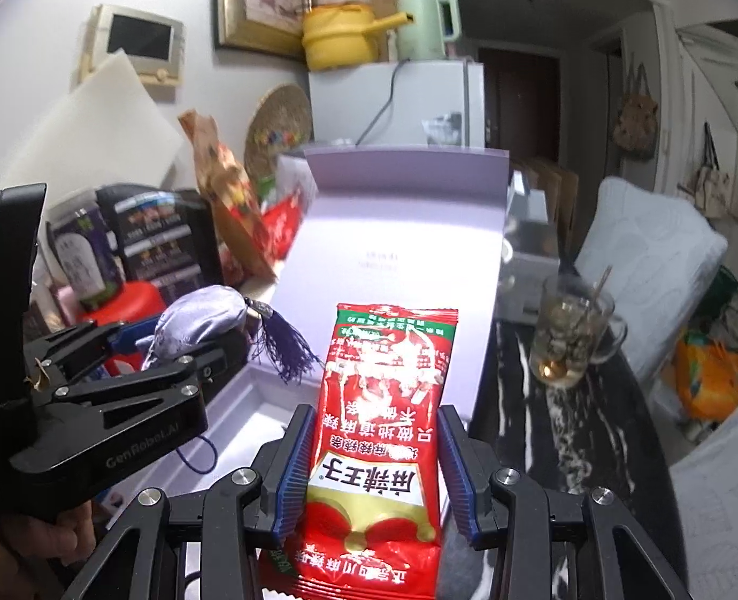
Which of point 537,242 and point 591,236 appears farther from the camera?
point 591,236

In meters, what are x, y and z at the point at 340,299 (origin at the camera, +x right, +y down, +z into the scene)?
(-0.027, -0.001, 0.311)

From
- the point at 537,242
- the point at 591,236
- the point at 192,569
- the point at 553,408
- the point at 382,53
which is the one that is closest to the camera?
the point at 192,569

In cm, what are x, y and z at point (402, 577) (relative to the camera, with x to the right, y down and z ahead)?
(1.0, 8.4, 7.4)

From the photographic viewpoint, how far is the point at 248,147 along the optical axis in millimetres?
510

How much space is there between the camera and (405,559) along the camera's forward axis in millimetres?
79

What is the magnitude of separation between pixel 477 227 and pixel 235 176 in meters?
0.264

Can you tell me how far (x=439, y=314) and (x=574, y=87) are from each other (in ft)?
12.098

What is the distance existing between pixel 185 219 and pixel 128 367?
17.7cm

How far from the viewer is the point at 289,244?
0.443 m

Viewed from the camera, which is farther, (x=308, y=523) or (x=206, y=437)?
(x=206, y=437)

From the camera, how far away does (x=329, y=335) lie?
0.299m

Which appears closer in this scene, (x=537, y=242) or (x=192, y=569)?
(x=192, y=569)

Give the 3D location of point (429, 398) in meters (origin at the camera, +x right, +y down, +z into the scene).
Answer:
(0.022, 0.035, 0.114)

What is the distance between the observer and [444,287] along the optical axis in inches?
11.27

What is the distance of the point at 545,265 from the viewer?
38.1 centimetres

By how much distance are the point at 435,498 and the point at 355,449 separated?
32 millimetres

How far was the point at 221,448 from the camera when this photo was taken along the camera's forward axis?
0.276m

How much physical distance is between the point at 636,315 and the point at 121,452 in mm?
685

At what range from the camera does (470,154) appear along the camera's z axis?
0.283m

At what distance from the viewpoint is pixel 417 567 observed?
0.252 ft

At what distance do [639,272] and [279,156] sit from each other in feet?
2.286

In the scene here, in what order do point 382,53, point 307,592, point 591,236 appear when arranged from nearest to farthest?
point 307,592 → point 591,236 → point 382,53
